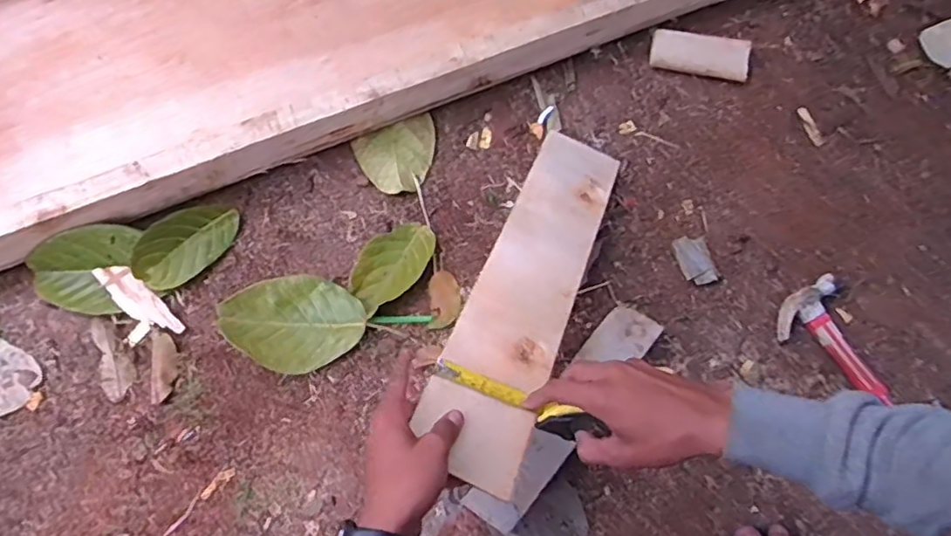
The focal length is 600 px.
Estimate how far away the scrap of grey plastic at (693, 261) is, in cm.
74.7
